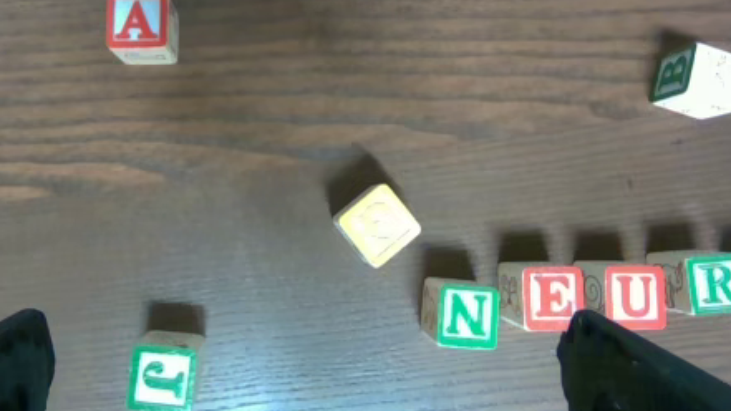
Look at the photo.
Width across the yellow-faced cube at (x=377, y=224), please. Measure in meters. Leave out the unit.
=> 0.031
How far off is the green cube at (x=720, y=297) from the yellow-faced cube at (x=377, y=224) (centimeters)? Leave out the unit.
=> 17.0
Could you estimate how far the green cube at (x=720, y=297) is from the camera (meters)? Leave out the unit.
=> 0.258
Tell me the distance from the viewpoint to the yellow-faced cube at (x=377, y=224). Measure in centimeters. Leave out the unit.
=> 26.1
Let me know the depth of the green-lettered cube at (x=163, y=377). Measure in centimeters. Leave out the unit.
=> 24.8
